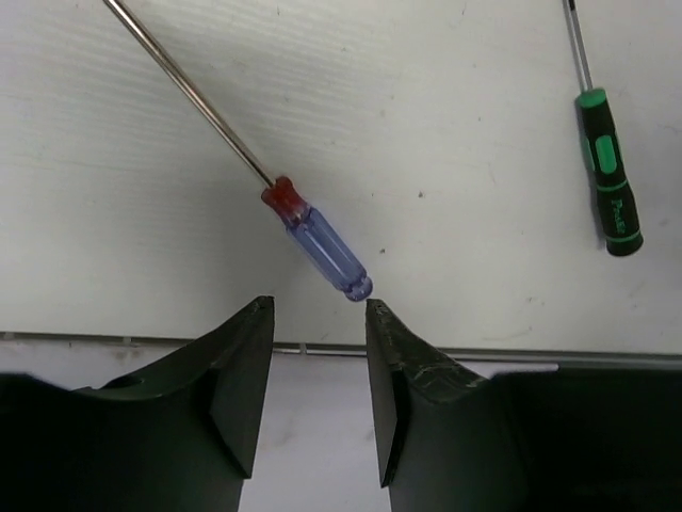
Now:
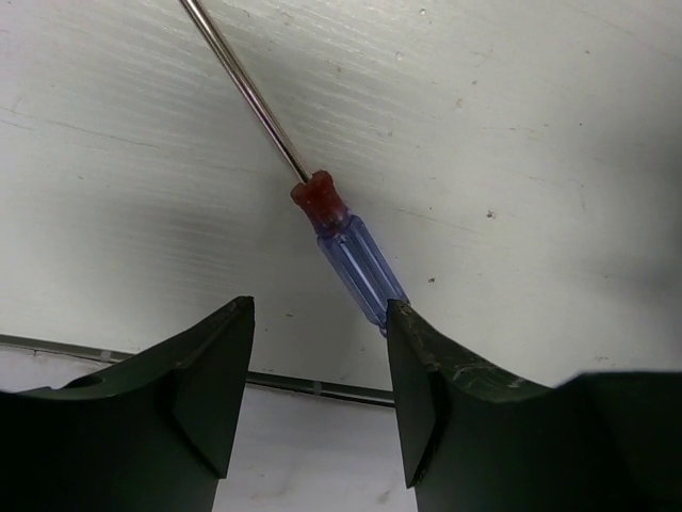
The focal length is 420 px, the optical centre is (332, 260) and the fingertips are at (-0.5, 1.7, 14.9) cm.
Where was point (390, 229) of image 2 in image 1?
[343, 214]
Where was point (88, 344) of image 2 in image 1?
[112, 333]
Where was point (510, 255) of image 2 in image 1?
[442, 224]
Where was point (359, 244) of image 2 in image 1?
[321, 232]
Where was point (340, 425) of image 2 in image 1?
[325, 378]
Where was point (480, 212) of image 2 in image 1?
[412, 194]
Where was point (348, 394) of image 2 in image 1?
[329, 350]
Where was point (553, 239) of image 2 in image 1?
[474, 208]
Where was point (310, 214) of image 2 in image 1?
[278, 211]
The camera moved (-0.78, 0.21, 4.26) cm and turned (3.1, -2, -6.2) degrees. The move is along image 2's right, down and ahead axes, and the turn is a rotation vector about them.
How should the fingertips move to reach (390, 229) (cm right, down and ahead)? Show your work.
In image 1: (343, 214)
Lens distortion: small
Corrected for the turn = (343, 214) rotated by (-3.1, 2, 6.2) degrees = (361, 239)
Parallax in x = 361 - 390 = -29 px
Pixels from centre = 361 - 332 = 29 px
Depth = (focal length × move right - pixels from centre × move ahead) / parallax = (420 × (-0.78) - 29 × 4.26) / (-29) = (-327.6 - 123.54) / (-29) = -451.14 / (-29) = 15.6 cm
Right of the camera = (x - centre x) × depth / focal length = (390 - 332) × 15.6 / 420 = 2.2 cm
Down from the camera = (y - centre y) × depth / focal length = (229 - 260) × 15.6 / 420 = -1.2 cm
From the fingertips = (right, down, depth) - fingertips = (2.2, -1.2, 15.6) - (-0.5, 1.7, 14.9) = (2.7, -2.9, 0.7) cm
Would the fingertips close on that exact spot? no
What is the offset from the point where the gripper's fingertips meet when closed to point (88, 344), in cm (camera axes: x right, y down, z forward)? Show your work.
In image 1: (112, 333)
Lens distortion: small
Corrected for the turn = (112, 333) rotated by (-3.1, 2, 6.2) degrees = (121, 332)
Parallax in x = 121 - 88 = 33 px
Pixels from centre = 121 - 332 = -211 px
Depth = (focal length × move right - pixels from centre × move ahead) / parallax = (420 × (-0.78) - (-211) × 4.26) / 33 = (-327.6 - (-898.86)) / 33 = 571.26 / 33 = 17.3 cm
Right of the camera ≈ -10.2 cm
Down from the camera ≈ 3.5 cm
From the fingertips = (right, down, depth) - fingertips = (-10.2, 3.5, 17.3) - (-0.5, 1.7, 14.9) = (-9.7, 1.8, 2.4) cm
Would the fingertips close on that exact spot? no
